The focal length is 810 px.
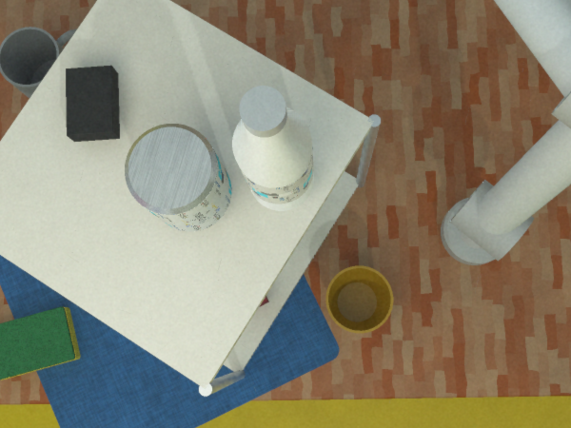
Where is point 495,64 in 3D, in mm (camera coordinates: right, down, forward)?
(277, -198, 1067)

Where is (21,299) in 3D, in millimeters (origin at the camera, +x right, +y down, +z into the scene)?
(-341, 110, 1048)

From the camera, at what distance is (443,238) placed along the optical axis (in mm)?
1018

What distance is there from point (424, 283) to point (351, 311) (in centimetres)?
10.0

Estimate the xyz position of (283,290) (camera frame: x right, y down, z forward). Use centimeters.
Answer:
(-0.3, 9.6, 101.8)

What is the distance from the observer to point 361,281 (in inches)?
40.08

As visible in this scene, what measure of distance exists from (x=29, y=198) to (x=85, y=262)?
0.264ft

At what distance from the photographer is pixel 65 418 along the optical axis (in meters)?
1.022

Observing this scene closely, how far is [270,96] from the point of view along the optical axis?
518mm

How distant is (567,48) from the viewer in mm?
638

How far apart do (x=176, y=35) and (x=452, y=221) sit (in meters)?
0.372

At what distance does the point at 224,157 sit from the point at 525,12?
0.291 meters

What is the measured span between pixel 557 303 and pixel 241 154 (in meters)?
0.585

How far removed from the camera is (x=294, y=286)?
101.9 centimetres

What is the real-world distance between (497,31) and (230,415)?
986mm

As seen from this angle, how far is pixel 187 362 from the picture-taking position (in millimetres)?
723

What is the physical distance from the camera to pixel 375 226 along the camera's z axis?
1.041 metres

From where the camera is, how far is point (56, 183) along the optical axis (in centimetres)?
75.4
